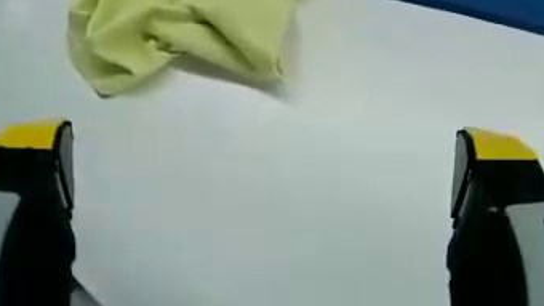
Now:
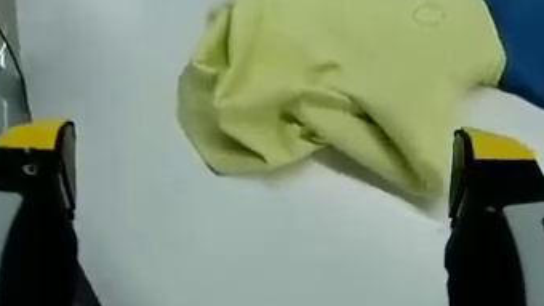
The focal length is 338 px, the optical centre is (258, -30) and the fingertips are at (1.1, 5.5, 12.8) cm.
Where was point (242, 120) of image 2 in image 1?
[110, 45]
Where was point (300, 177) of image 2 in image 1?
[164, 83]
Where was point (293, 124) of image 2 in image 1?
[151, 40]
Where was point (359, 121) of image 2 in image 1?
[201, 27]
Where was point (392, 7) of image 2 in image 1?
out of view
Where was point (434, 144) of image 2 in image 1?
[262, 35]
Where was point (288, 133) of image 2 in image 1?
[148, 48]
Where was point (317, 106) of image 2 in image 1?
[167, 21]
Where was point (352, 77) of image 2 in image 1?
out of view
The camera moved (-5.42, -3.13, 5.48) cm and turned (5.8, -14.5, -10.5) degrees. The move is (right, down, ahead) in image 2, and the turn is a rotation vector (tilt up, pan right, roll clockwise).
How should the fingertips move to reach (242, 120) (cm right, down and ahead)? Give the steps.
Same point in image 1: (110, 45)
Lens distortion: too large to triangulate
Depth ~ 20.5 cm
Right of the camera ~ -1.1 cm
Down from the camera ~ 9.8 cm
Offset = (right, down, depth) - fingertips = (-1.1, 9.8, 20.5) - (1.1, 5.5, 12.8) = (-2.2, 4.3, 7.7) cm
Is that point where the fingertips would close? no
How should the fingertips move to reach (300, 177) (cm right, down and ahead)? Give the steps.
Same point in image 1: (164, 83)
Lens distortion: too large to triangulate
Depth ~ 18.8 cm
Right of the camera ~ 2.7 cm
Down from the camera ~ 13.3 cm
Offset = (right, down, depth) - fingertips = (2.7, 13.3, 18.8) - (1.1, 5.5, 12.8) = (1.6, 7.8, 6.0) cm
Is that point where the fingertips would close? no
